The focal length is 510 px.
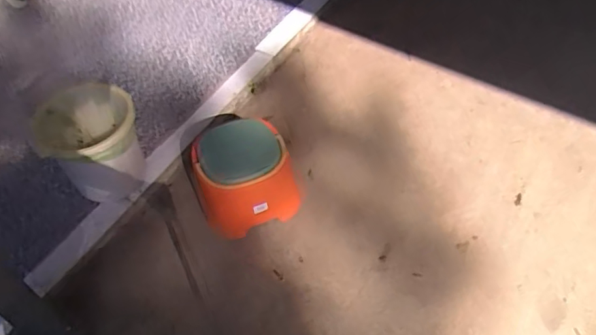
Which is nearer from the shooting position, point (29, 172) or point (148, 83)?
point (29, 172)

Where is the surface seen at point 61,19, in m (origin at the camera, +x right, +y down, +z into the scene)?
(-0.982, -0.616, 2.133)

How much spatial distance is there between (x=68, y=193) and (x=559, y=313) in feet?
4.763

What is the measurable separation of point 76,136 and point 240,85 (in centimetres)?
64.7

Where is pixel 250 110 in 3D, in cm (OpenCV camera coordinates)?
(-17.1, -20.8, 185.6)

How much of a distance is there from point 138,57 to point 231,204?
93.2 centimetres

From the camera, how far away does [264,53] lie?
1965mm

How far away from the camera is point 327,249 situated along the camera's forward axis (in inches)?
58.06

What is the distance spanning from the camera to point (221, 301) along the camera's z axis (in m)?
1.486

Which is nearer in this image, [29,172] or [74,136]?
[74,136]

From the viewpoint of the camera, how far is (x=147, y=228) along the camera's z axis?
159.5cm

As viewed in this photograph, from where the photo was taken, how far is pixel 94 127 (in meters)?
1.565

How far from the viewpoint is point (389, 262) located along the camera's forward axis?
4.743 feet

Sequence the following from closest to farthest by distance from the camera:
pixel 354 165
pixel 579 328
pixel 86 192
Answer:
pixel 579 328 → pixel 86 192 → pixel 354 165

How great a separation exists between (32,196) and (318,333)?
970 millimetres

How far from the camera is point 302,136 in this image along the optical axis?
5.932 feet

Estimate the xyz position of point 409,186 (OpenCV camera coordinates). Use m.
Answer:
(0.347, 0.059, 1.596)

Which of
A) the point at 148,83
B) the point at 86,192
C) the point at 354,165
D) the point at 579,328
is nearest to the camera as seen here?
the point at 579,328

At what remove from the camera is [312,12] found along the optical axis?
2.202 meters

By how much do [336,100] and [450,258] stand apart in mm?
725

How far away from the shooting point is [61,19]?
213.4 cm

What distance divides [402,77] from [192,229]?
0.943 m

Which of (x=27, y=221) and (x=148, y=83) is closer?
(x=27, y=221)
